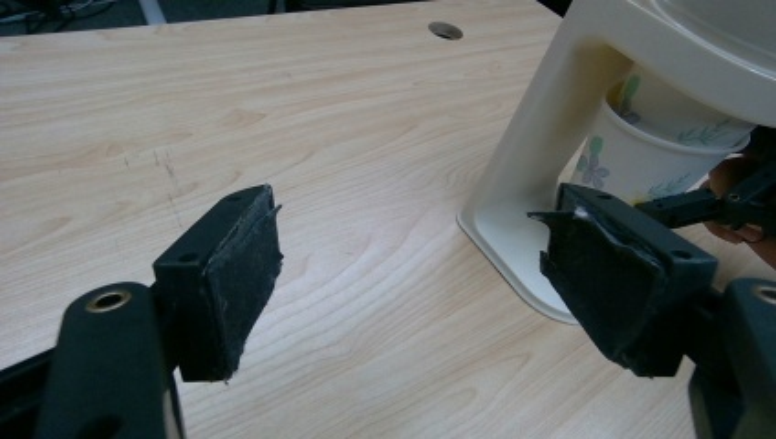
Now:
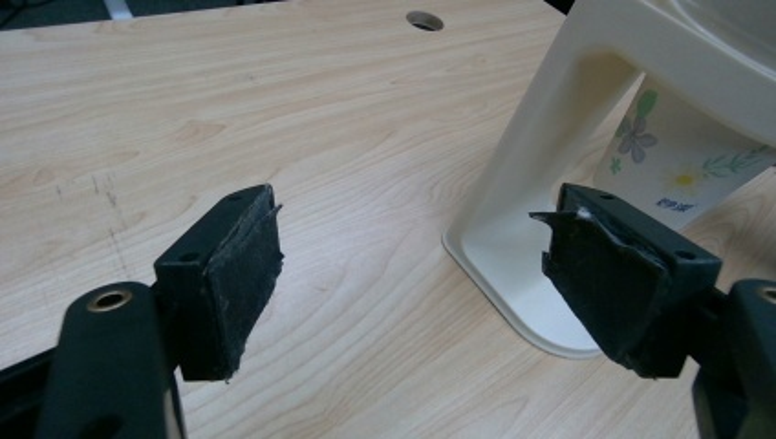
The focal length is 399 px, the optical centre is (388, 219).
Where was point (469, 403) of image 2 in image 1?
[477, 354]
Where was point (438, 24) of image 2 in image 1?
[458, 34]
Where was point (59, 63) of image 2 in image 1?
[125, 58]
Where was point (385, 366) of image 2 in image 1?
[403, 319]
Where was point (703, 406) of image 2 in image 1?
on the gripper
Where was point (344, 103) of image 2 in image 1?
[371, 99]
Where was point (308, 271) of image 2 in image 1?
[337, 238]
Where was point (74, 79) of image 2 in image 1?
[137, 72]
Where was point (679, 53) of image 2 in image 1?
[653, 39]
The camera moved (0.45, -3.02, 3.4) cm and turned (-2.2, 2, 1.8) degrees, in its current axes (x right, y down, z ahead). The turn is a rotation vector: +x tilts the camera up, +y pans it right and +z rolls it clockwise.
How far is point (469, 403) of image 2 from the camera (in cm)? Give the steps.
Match in image 1: (477, 354)
Lens distortion: small
Corrected for the turn = (477, 354) rotated by (2.2, -2, -1.8) degrees = (465, 334)
Disparity in y = 334 − 403 = -69 px
Pixels from centre = 334 − 219 = 115 px
Depth = (focal length × move down − pixels from centre × move ahead) ÷ disparity = (399 × (-3.02) − 115 × 3.4) ÷ (-69) = (-1204.98 − 391) ÷ (-69) = -1595.98 ÷ (-69) = 23.1 cm
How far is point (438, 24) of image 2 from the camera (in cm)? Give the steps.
Match in image 1: (458, 34)
Lens distortion: small
Corrected for the turn = (458, 34) rotated by (2.2, -2, -1.8) degrees = (439, 14)
Disparity in y = 14 − 24 = -10 px
Pixels from centre = 14 − 219 = -205 px
Depth = (focal length × move down − pixels from centre × move ahead) ÷ disparity = (399 × (-3.02) − (-205) × 3.4) ÷ (-10) = (-1204.98 − (-697)) ÷ (-10) = -507.98 ÷ (-10) = 50.8 cm
